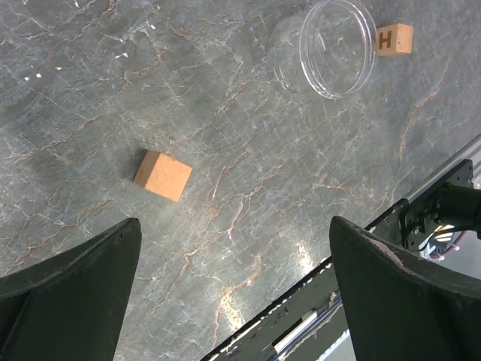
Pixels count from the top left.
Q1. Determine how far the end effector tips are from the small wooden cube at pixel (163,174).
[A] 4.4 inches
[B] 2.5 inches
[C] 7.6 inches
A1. [A] 4.4 inches

